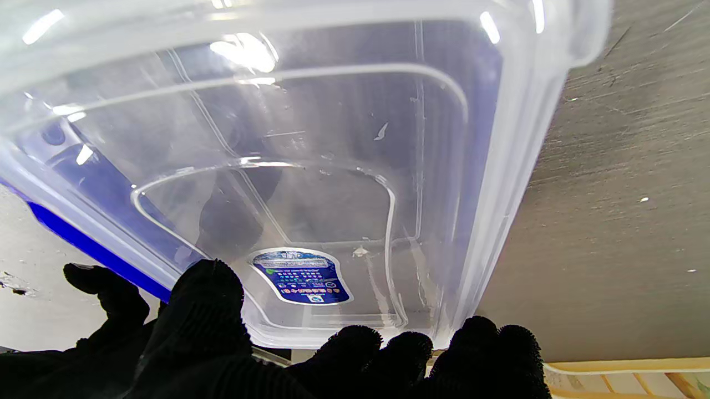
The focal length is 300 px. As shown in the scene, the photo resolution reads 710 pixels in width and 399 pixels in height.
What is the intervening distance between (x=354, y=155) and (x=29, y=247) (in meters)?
0.353

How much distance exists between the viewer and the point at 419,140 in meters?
0.117

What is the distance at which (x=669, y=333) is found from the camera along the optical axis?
341 mm

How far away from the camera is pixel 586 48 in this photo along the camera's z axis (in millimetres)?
103

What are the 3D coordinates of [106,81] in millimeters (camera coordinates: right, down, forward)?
(-85, -46, 106)

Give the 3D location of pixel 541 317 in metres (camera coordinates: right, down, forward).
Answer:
(0.213, 0.116, 0.331)

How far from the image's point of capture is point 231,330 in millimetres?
68

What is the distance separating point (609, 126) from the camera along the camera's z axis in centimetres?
13.8

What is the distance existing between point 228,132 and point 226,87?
0.062 ft

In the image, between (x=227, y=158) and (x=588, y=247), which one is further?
(x=588, y=247)

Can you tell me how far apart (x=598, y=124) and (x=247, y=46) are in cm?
15.4

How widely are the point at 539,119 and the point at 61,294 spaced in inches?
20.94

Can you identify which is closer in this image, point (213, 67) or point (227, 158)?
point (213, 67)

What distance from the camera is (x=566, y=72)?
0.105 metres

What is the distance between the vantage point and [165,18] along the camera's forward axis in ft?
0.304

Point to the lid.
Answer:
(312, 156)

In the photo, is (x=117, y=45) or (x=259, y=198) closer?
(x=117, y=45)

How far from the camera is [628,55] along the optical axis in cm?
11.3
